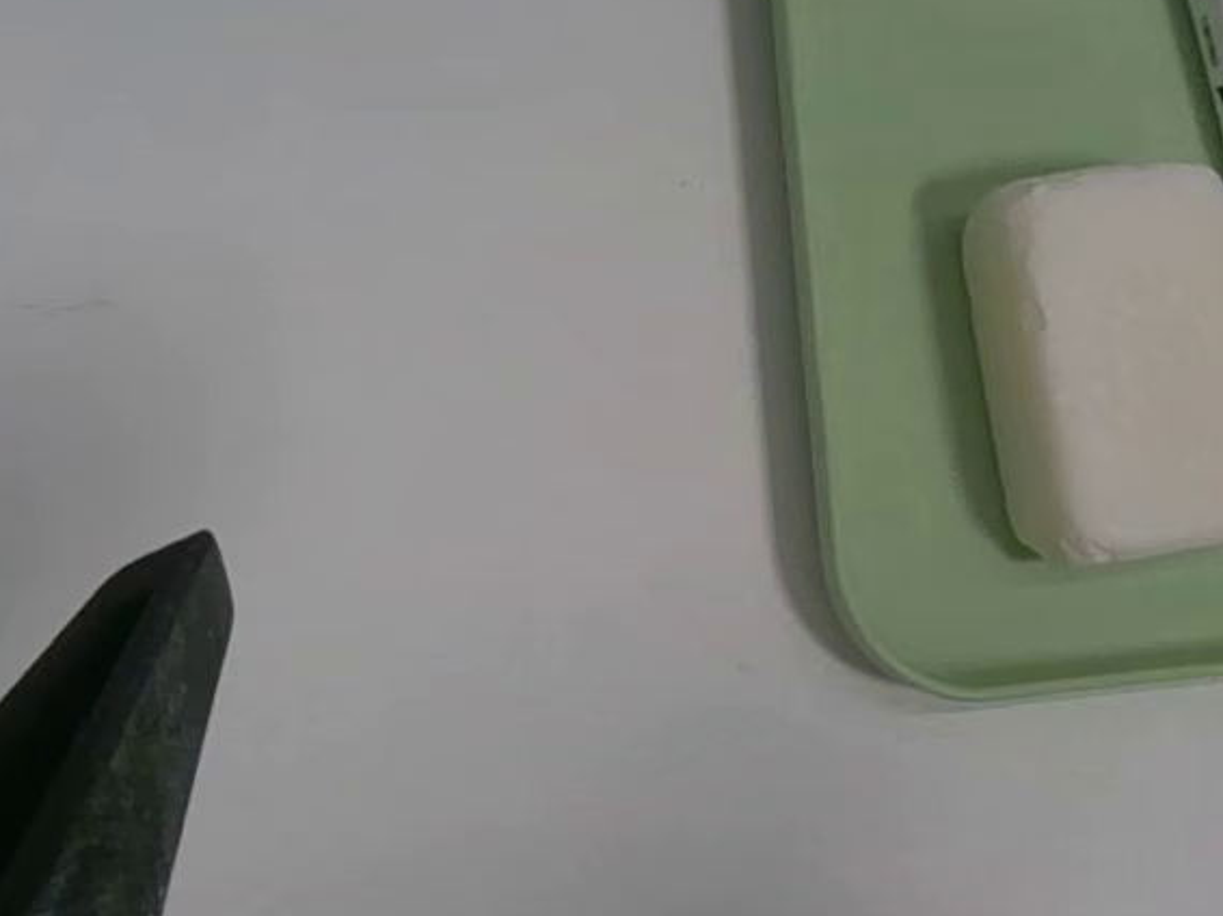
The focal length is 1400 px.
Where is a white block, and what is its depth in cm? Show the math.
Position in the image: (1122, 364)
Edges: (1085, 166), (1155, 555)
Span in pixels = √((1155 - 1085)² + (555 - 166)²) = 395 px
True span ≈ 8.6 cm
Distance = focal length · true span / span in pixels = 1400 · 8.6 / 395 = 30.5 cm
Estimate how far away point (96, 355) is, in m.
0.270
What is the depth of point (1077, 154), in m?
0.331
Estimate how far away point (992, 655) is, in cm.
31.8
